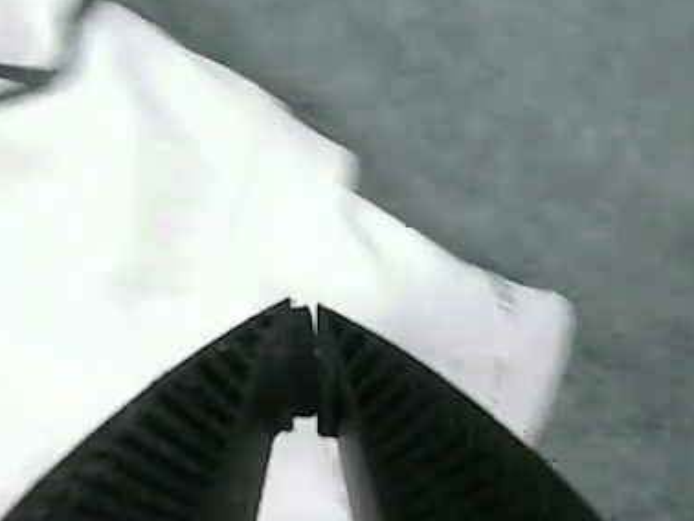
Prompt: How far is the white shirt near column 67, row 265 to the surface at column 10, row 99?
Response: 3.5 cm

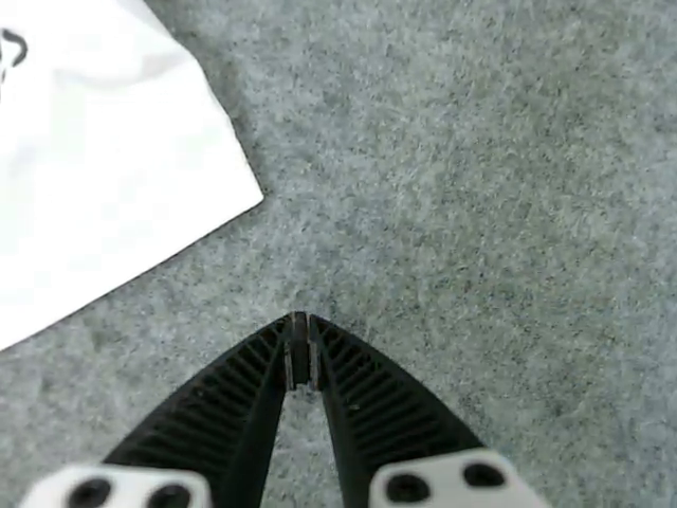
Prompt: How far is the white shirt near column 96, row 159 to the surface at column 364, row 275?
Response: 8.6 cm

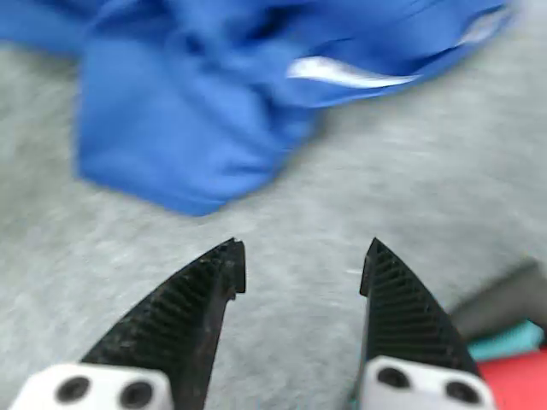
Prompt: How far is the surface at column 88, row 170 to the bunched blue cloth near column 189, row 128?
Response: 6.0 cm

